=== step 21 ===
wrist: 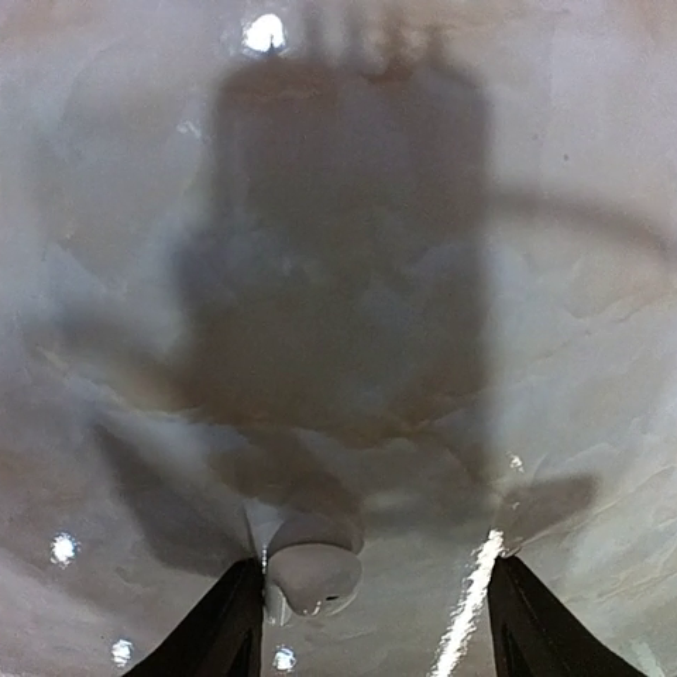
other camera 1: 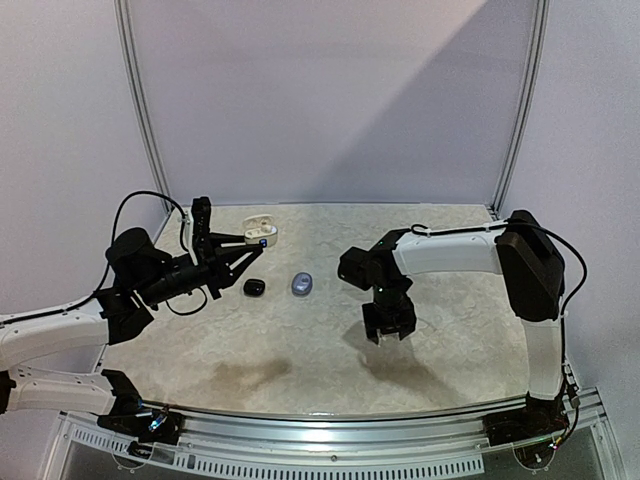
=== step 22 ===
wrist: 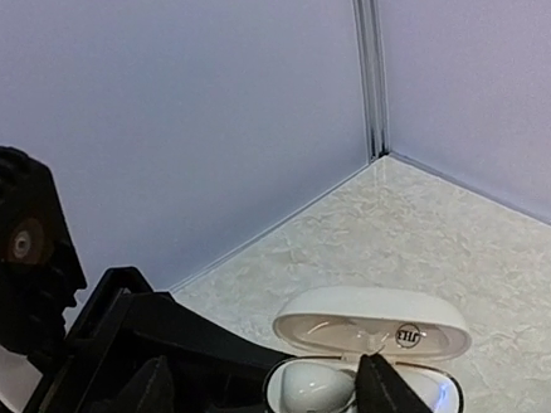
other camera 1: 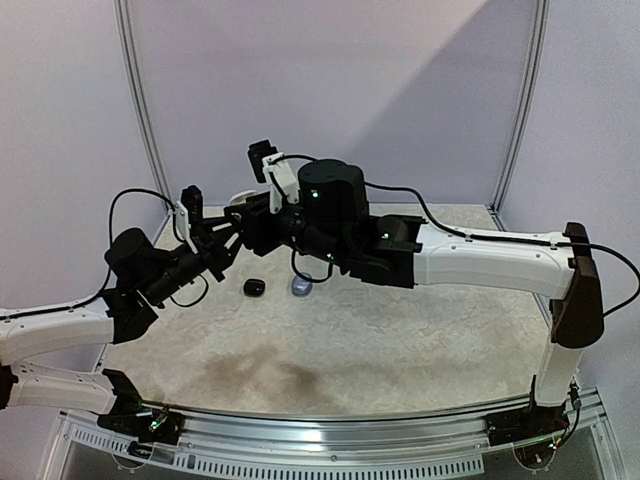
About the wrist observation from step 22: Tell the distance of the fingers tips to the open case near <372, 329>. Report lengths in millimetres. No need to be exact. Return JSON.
{"value_mm": 30}
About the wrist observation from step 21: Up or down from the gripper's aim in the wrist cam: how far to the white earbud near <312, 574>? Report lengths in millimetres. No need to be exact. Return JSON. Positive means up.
{"up_mm": 10}
